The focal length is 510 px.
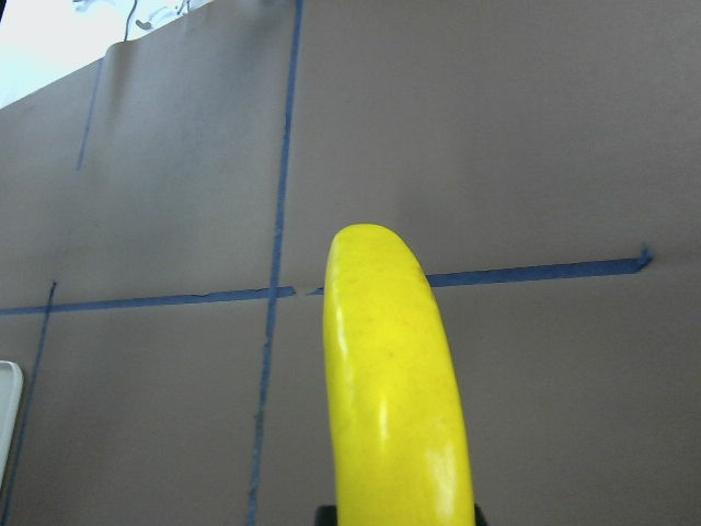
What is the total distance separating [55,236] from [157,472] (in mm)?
486

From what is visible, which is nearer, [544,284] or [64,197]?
[544,284]

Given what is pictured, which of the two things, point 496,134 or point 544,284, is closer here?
point 544,284

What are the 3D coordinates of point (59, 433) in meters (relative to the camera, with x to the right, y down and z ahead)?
(-0.379, 0.223, 0.655)

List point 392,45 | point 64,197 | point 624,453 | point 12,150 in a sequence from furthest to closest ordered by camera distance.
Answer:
point 12,150, point 64,197, point 392,45, point 624,453

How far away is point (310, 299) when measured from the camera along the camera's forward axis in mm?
474

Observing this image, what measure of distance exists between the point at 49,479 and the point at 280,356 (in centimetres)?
40.0

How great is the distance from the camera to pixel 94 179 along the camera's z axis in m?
0.81

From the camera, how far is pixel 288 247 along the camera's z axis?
1.681 feet

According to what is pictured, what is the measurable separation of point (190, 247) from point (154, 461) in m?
0.24

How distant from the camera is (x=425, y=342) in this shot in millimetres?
146

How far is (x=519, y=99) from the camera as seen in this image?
407 mm

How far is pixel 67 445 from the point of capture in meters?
0.64

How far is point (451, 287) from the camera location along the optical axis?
15.50 inches

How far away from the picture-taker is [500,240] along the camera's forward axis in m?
0.38

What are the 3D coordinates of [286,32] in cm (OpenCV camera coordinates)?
(-8.0, -28.0, 61.8)

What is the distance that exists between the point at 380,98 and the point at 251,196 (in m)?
0.18

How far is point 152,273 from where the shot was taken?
0.64 m

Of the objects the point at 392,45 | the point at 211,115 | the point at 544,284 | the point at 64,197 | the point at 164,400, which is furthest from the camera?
the point at 64,197

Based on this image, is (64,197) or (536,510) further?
(64,197)

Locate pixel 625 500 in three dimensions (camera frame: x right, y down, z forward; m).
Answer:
(0.158, 0.138, 0.291)

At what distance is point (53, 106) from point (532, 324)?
3.222 ft

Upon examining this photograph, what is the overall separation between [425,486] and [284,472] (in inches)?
13.75
